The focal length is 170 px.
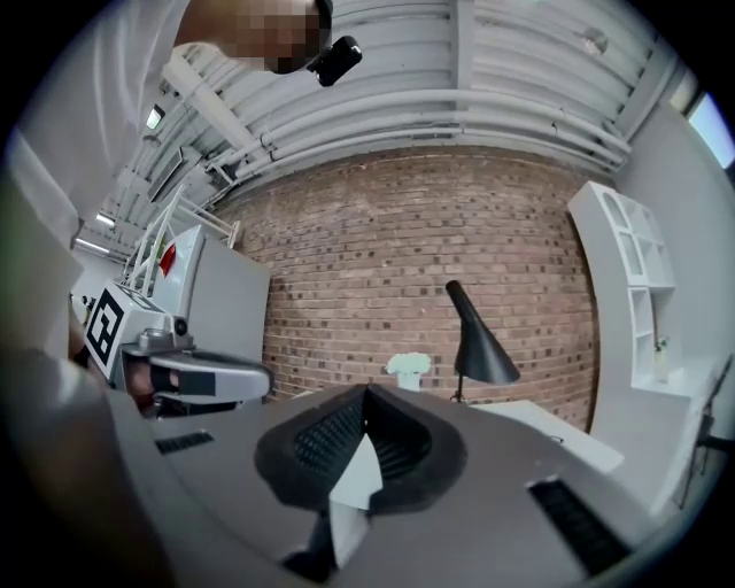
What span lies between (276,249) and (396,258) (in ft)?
2.97

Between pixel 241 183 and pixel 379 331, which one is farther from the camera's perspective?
pixel 241 183

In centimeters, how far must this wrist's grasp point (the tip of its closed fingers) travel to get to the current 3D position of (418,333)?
81.3

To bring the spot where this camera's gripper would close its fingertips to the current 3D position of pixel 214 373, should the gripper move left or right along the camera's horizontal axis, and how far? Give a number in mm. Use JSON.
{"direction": "left", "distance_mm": 113}

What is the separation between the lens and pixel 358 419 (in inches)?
3.75

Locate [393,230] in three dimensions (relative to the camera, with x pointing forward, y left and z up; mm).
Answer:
(1017, -153, 385)

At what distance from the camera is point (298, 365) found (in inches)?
38.33

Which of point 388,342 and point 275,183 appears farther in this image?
point 275,183

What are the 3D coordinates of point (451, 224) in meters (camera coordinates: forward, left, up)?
(0.943, -0.501, 0.413)

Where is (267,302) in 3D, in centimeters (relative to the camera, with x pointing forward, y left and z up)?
(112.6, 71.4, -6.5)

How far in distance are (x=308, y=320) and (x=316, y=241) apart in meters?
0.53

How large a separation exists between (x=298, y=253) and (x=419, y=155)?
1201 mm

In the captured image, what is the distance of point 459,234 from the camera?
3.016 feet

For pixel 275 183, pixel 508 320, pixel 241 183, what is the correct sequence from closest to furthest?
pixel 508 320, pixel 275 183, pixel 241 183

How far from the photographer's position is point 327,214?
3.824ft

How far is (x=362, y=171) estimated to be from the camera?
1195mm

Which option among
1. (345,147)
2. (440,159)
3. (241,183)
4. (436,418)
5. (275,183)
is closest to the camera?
(436,418)

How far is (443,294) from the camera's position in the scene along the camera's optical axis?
87.1 centimetres

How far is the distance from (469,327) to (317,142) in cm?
157.2

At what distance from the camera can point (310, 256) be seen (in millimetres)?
1115

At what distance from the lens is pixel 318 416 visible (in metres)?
0.07

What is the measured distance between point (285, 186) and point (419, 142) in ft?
4.12

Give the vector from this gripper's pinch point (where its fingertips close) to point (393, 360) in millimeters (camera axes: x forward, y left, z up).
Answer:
(430, -88, -162)

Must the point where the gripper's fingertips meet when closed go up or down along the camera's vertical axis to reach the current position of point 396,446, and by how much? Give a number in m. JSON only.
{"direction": "down", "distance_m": 0.024}

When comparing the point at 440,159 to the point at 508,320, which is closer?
the point at 508,320

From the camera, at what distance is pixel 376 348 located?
0.89 metres

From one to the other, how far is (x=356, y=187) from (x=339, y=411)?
137.7cm
